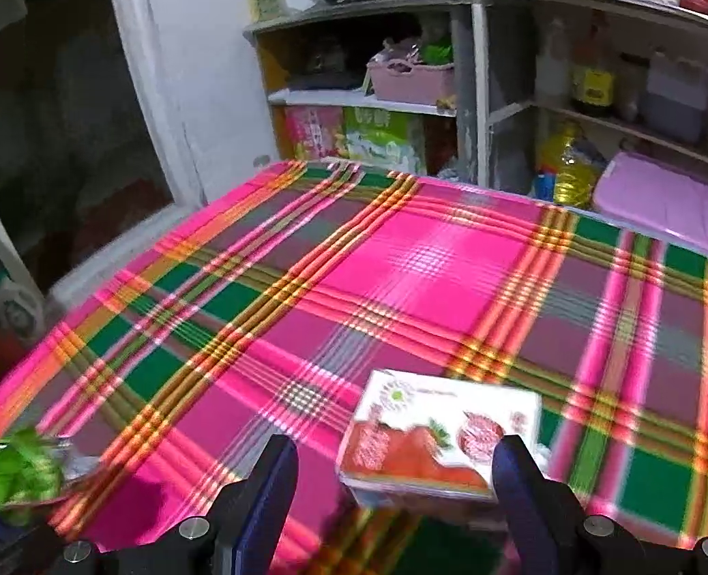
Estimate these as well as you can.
depth reading for the spot at (x=146, y=460) - 19.8 cm
depth at the spot at (x=168, y=142) - 115.6 cm
nearer item, the spot at (x=272, y=53) vs the spot at (x=633, y=312) - The spot at (x=633, y=312)
depth to the spot at (x=126, y=364) - 26.1 cm
deeper of the spot at (x=277, y=553) and the spot at (x=440, y=146) - The spot at (x=440, y=146)
measured distance the spot at (x=272, y=53) to the spot at (x=146, y=460) - 129.2 cm
d(the spot at (x=168, y=142), the spot at (x=277, y=553)) - 127.3 cm
